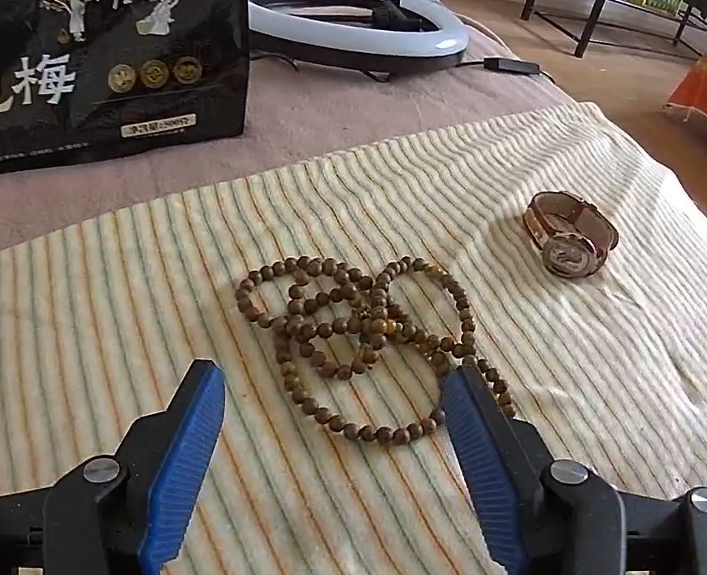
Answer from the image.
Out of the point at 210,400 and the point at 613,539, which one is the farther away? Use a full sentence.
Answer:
Ranking the point at 210,400 and the point at 613,539 by depth, the farther comes out as the point at 210,400.
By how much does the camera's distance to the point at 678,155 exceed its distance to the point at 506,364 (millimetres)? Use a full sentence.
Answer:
Along the depth axis, the point at 678,155 lies beyond the point at 506,364 by 995 millimetres.
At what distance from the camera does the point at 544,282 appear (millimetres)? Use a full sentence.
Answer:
Measured from the camera, the point at 544,282 is 274 millimetres away.
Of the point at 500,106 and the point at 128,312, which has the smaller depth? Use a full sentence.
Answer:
The nearer to the camera, of the point at 500,106 and the point at 128,312, is the point at 128,312.
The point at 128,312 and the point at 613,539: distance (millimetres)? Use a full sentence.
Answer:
From the point at 128,312 to the point at 613,539 it is 203 millimetres.
